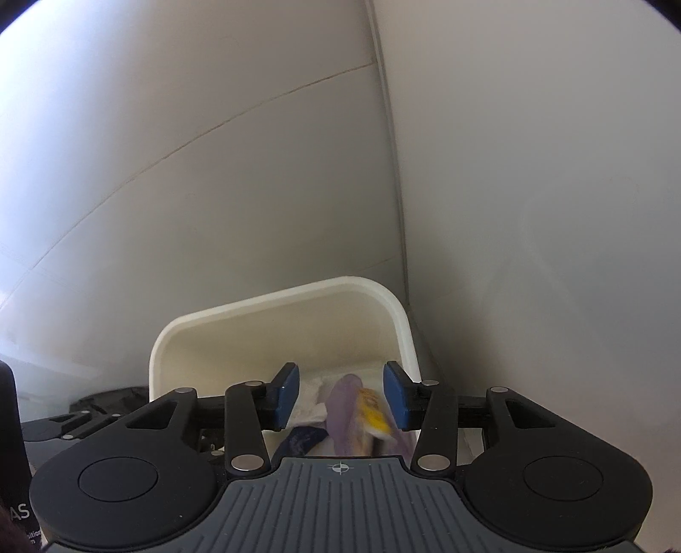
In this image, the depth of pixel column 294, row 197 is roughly 0.263 m.
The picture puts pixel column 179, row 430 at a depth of 0.063 m.
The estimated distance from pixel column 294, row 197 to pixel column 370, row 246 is 0.119 m.
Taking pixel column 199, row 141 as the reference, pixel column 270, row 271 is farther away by 0.154 m.
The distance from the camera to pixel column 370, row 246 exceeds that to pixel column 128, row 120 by 0.205 m.
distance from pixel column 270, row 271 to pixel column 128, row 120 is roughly 0.220 m
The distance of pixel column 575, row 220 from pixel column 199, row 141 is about 0.223 m.
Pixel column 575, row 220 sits 0.092 m from the camera.
